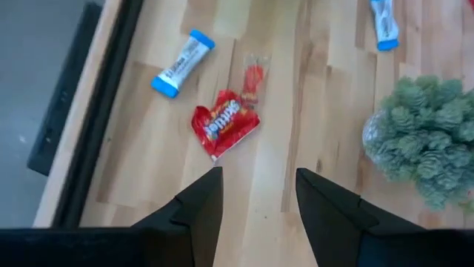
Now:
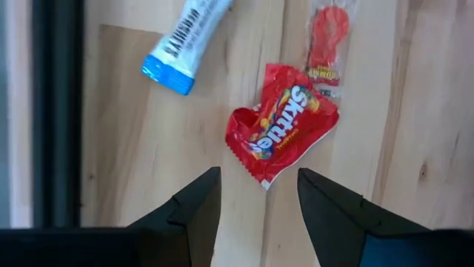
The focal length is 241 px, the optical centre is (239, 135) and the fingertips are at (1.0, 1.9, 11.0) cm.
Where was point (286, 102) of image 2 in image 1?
[226, 106]
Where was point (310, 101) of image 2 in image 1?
[241, 108]
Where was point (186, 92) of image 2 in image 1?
[173, 96]
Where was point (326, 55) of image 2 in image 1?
[251, 88]
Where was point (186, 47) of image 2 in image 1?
[176, 74]
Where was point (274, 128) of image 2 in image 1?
[219, 119]
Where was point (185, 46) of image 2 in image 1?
[175, 73]
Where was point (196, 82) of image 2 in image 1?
[179, 93]
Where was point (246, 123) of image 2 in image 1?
[202, 114]
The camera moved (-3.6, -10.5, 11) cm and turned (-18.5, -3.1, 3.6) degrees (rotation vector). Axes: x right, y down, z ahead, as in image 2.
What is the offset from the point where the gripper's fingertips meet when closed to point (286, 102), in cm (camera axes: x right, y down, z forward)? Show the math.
Match in image 1: (226, 106)
Lens distortion: small
Without the rotation = (226, 106) rotated by (18.5, 3.1, -3.6) degrees = (234, 22)
Shift in y = 22 − 102 = -80 px
Pixels from centre = 22 − 135 = -113 px
Depth = (focal length × move down − pixels from centre × move ahead) ÷ shift = (241 × (-10.5) − (-113) × 11) ÷ (-80) = (-2530.5 − (-1243)) ÷ (-80) = -1287.5 ÷ (-80) = 16.1 cm
Right of the camera = (x − centre x) × depth ÷ focal length = (286 − 239) × 16.1 ÷ 241 = 3.1 cm
Down from the camera = (y − centre y) × depth ÷ focal length = (102 − 135) × 16.1 ÷ 241 = -2.2 cm
Offset = (right, down, depth) − fingertips = (3.1, -2.2, 16.1) − (1.0, 1.9, 11.0) = (2.1, -4.1, 5.1) cm
Is that point where the fingertips would close? no
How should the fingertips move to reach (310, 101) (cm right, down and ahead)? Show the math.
Match in image 1: (241, 108)
Lens distortion: small
Without the rotation = (241, 108) rotated by (18.5, 3.1, -3.6) degrees = (250, 23)
Shift in y = 23 − 101 = -78 px
Pixels from centre = 23 − 135 = -112 px
Depth = (focal length × move down − pixels from centre × move ahead) ÷ shift = (241 × (-10.5) − (-112) × 11) ÷ (-78) = (-2530.5 − (-1232)) ÷ (-78) = -1298.5 ÷ (-78) = 16.6 cm
Right of the camera = (x − centre x) × depth ÷ focal length = (310 − 239) × 16.6 ÷ 241 = 4.9 cm
Down from the camera = (y − centre y) × depth ÷ focal length = (101 − 135) × 16.6 ÷ 241 = -2.3 cm
Offset = (right, down, depth) − fingertips = (4.9, -2.3, 16.6) − (1.0, 1.9, 11.0) = (3.9, -4.2, 5.6) cm
Is that point where the fingertips would close? no
